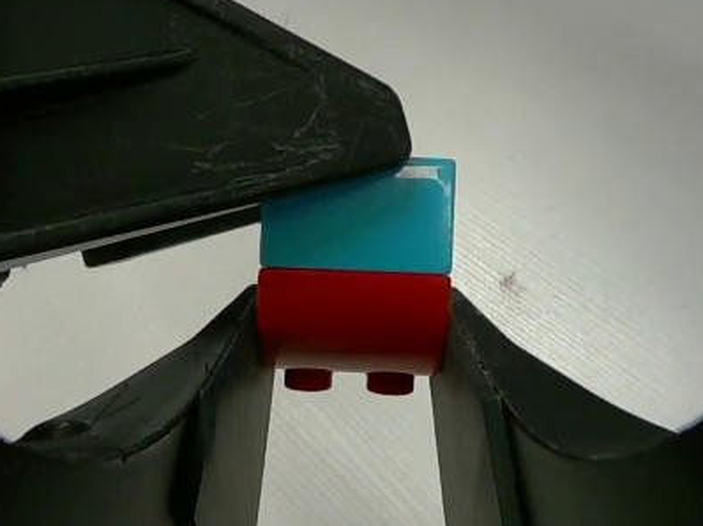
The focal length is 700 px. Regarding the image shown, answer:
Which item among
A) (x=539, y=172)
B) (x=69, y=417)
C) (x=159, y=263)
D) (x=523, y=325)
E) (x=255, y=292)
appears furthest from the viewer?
(x=159, y=263)

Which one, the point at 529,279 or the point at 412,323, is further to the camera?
the point at 529,279

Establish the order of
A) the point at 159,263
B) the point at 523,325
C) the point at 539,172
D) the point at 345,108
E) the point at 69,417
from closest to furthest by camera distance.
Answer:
the point at 69,417, the point at 345,108, the point at 523,325, the point at 539,172, the point at 159,263

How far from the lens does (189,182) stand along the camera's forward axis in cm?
10.1

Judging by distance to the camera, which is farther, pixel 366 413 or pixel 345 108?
pixel 366 413

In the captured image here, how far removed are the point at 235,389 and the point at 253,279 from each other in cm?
36.1

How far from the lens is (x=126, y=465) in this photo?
6.0cm

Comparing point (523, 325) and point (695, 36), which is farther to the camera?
point (695, 36)

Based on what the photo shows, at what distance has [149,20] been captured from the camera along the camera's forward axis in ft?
0.326

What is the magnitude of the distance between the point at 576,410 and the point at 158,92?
0.071 metres

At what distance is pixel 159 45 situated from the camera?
0.100 metres

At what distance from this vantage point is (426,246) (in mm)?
118

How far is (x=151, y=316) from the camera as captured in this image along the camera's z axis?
47.6cm

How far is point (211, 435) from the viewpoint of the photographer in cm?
9.0

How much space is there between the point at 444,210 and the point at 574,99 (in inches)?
14.85

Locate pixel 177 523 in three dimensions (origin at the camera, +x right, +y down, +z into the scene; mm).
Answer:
(-18, 27, 76)

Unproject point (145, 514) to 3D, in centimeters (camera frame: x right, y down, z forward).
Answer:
(-1.9, 2.3, 6.5)

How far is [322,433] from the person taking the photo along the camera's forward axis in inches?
16.20

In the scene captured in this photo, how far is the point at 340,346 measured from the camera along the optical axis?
12.4 cm

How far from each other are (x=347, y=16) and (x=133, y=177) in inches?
18.73

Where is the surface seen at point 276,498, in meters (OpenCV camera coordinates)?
(-0.042, 0.132, 0.404)

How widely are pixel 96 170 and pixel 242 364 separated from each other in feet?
0.122

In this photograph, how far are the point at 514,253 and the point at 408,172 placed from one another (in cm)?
31.9
